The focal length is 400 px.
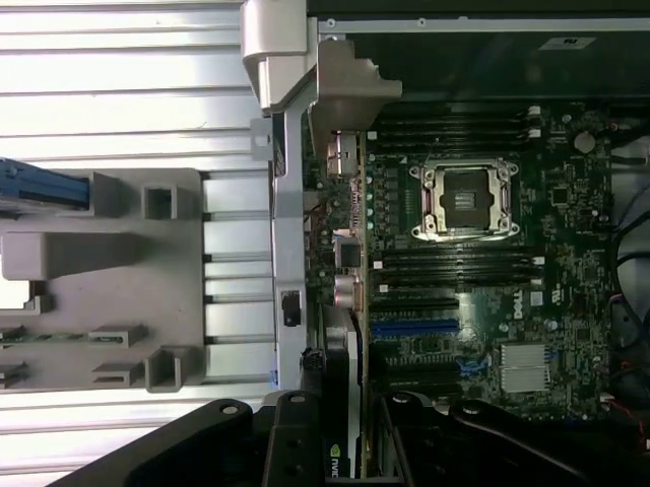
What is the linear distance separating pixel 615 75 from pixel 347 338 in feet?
1.07

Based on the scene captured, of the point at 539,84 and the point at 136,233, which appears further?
the point at 136,233

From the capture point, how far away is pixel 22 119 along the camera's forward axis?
37.5 centimetres

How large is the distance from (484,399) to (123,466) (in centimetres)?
37.1

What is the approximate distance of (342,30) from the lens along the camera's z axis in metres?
0.22

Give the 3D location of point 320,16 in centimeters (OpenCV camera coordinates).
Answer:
(-0.2, -12.5, 21.5)

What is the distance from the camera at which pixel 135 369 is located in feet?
1.20

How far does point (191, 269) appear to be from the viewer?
379mm

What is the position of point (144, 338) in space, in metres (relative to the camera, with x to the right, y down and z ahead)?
(-0.171, 0.086, 0.378)

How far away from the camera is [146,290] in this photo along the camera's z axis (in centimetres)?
37.7

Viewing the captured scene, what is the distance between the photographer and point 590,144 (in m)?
0.37

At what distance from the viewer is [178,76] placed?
0.38 meters

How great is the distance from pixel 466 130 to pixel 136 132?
1.016ft

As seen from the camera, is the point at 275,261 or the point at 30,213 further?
the point at 30,213

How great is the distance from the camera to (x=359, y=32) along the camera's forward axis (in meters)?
0.22

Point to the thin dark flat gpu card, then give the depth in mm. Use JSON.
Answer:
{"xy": [340, 386], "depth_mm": 133}

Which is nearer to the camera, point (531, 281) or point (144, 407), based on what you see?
point (531, 281)

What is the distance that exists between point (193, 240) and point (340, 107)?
283mm
